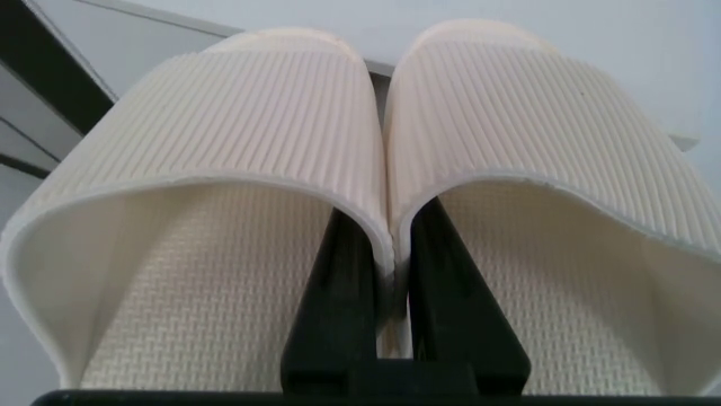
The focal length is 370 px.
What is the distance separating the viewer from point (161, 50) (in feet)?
1.15

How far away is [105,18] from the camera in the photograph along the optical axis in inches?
14.91

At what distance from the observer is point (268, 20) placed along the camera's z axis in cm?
36.8

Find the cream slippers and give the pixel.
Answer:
[259,124]
